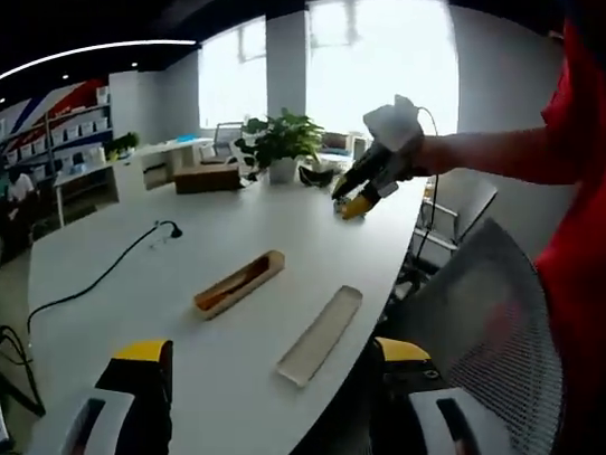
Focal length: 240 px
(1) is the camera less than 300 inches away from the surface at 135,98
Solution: yes
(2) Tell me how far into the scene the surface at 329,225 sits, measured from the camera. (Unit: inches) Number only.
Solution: 30.1
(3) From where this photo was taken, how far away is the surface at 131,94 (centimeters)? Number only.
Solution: 365.2
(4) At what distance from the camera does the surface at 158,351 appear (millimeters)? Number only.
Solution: 79
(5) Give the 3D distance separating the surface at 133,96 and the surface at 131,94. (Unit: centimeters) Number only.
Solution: 8.6
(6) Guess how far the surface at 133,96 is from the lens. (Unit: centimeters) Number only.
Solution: 372.1
